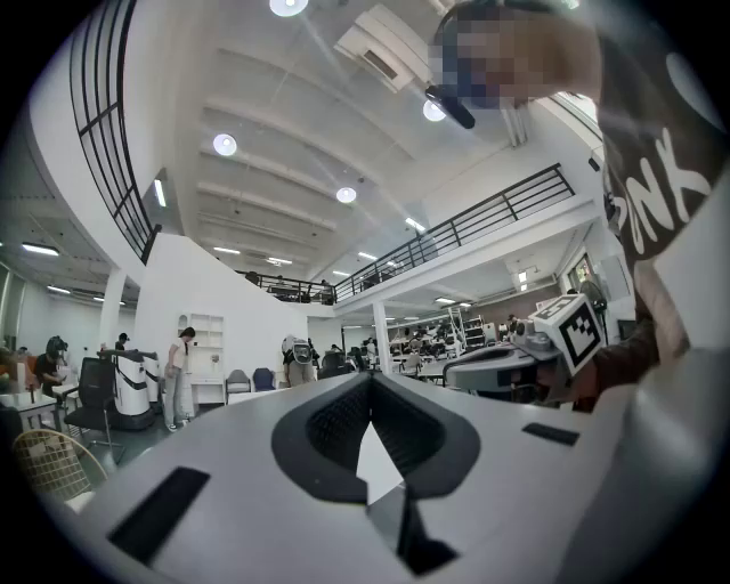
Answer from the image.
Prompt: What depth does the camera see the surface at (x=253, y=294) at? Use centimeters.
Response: 358.6 cm

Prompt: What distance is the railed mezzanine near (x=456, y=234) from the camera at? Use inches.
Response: 133.7 in

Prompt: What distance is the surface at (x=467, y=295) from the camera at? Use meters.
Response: 5.942 m

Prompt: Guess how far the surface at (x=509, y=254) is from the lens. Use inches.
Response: 104.2 in

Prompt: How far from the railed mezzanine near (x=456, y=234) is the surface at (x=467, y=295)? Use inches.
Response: 135.2 in

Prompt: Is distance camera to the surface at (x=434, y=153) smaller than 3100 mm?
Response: no

